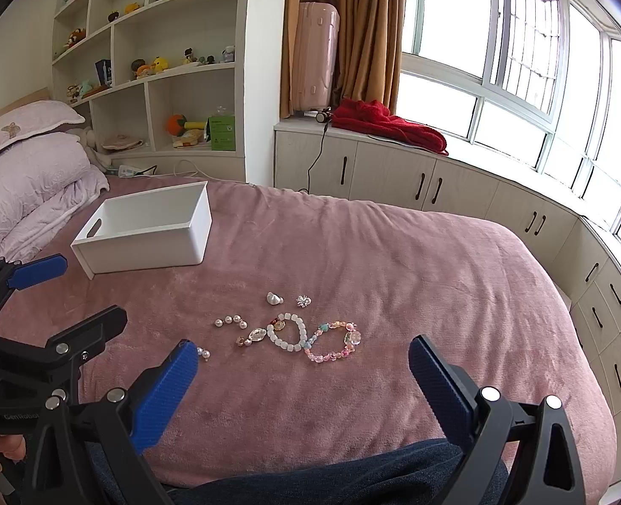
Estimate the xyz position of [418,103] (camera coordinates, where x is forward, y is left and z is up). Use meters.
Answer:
(1.355, -0.684, 0.943)

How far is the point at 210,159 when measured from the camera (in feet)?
2.622

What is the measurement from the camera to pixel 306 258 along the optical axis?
50.2 cm

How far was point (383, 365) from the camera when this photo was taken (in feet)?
1.086

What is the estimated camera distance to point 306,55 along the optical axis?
37.11 inches

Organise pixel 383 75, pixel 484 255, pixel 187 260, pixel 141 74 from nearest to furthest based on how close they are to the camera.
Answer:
pixel 187 260, pixel 484 255, pixel 141 74, pixel 383 75

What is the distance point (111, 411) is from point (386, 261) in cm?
49.7

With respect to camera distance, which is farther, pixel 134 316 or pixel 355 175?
pixel 355 175

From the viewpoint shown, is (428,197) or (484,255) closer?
(484,255)

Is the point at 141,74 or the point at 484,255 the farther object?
the point at 141,74

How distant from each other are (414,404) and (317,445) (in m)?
0.139

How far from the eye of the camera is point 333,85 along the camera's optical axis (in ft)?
3.828

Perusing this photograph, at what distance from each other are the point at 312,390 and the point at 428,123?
1.691m

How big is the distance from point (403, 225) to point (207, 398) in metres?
0.535

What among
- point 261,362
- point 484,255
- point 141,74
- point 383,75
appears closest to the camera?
point 261,362

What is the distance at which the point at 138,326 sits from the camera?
35.0 cm

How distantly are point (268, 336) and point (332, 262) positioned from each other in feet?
0.630

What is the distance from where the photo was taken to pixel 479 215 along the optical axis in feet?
3.553

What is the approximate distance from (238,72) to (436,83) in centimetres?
129.7

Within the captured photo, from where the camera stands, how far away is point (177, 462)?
0.204 meters

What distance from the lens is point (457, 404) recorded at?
6.8 cm

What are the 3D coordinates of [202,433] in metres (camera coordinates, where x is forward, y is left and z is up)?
(0.240, 0.130, -0.217)

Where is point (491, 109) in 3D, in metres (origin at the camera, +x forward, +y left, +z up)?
(1.230, -1.203, 0.962)
